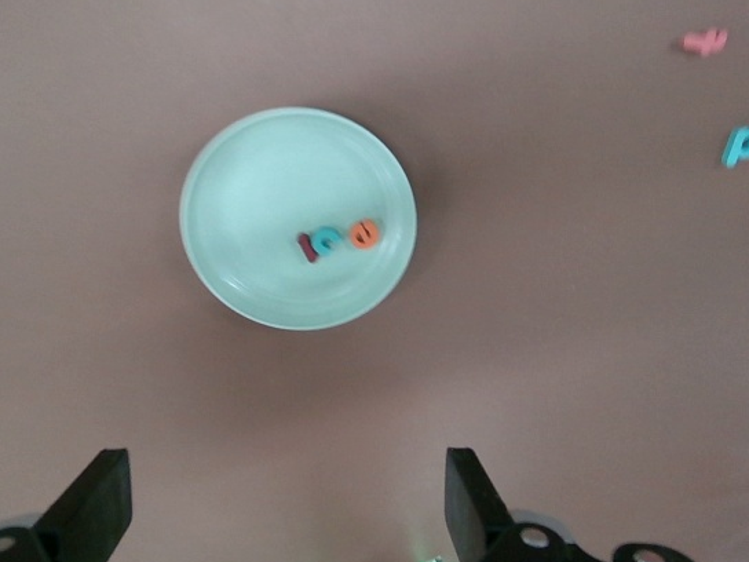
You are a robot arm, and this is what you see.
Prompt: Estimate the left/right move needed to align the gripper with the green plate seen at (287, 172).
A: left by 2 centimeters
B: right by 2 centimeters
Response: A

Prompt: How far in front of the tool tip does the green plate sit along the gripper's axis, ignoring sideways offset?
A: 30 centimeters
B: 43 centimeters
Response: A

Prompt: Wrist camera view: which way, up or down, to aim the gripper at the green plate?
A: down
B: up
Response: B

